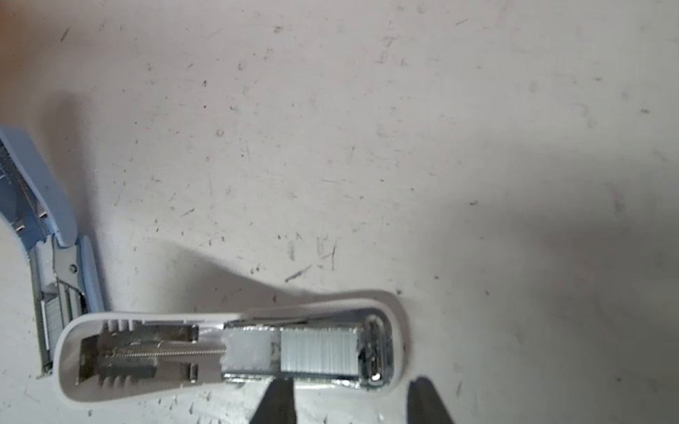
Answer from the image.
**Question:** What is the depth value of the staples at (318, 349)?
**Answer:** Approx. 16.3 centimeters

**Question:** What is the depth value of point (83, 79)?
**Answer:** Approx. 23.8 centimeters

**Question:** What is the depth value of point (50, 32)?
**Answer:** Approx. 25.3 centimeters

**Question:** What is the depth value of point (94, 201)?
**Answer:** Approx. 22.4 centimeters

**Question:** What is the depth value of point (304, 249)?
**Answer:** Approx. 17.9 centimeters

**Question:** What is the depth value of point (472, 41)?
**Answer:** Approx. 15.9 centimeters

